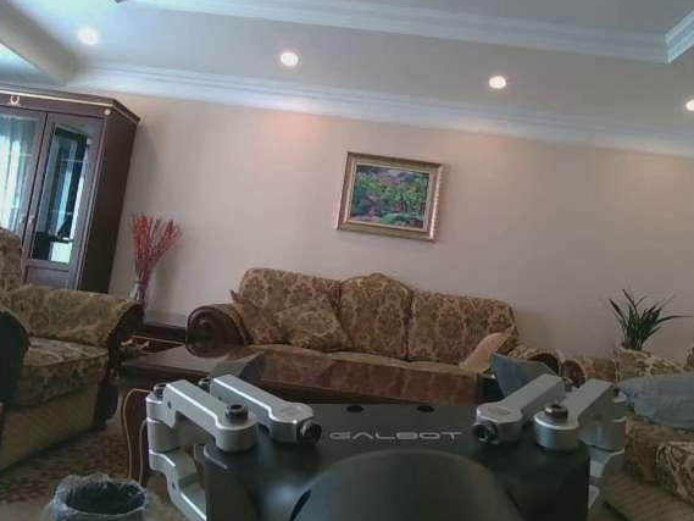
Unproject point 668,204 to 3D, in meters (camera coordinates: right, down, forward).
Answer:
(2.581, -0.451, 3.739)

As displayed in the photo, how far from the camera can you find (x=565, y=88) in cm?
334.9

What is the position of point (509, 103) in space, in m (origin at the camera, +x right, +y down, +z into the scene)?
(1.285, -1.248, 3.723)

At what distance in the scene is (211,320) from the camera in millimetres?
2908

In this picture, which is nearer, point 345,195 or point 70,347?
point 70,347

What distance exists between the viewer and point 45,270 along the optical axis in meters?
3.503

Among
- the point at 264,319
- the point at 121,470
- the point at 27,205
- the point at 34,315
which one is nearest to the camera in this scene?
the point at 121,470

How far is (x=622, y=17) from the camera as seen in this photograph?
2672 millimetres

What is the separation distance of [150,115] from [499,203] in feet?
9.713

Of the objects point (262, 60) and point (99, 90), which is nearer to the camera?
point (262, 60)

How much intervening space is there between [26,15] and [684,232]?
17.042ft

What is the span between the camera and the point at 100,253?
368.7cm

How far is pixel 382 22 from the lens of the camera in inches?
114.63

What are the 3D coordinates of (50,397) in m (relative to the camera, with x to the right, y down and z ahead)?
(-1.173, 0.541, 1.903)

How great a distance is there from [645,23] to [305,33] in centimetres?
205.4

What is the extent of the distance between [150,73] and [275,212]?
1.603 meters

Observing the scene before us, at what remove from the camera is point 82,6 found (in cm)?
314.7

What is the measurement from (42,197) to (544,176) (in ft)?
12.726

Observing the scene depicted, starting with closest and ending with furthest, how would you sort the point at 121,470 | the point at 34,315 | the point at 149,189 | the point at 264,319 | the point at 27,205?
the point at 121,470 → the point at 34,315 → the point at 264,319 → the point at 27,205 → the point at 149,189

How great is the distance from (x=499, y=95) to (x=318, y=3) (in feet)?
5.094

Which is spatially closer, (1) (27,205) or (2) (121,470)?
(2) (121,470)

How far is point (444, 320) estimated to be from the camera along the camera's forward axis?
341.5 cm

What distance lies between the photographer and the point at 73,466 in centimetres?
194.9
